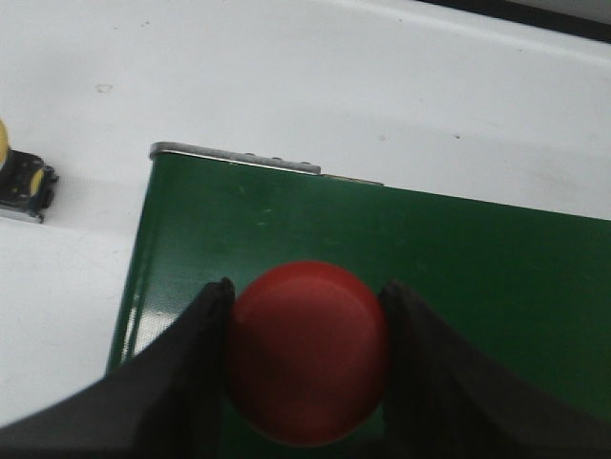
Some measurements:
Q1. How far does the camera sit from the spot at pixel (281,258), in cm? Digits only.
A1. 21.4

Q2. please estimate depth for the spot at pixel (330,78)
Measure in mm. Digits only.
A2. 326

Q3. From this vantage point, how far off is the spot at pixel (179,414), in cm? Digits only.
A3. 6.8

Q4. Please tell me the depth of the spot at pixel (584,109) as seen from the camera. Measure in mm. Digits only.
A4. 357

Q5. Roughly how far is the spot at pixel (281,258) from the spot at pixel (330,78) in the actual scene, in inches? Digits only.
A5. 6.3

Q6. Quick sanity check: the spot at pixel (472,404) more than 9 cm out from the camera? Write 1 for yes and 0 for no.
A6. 0

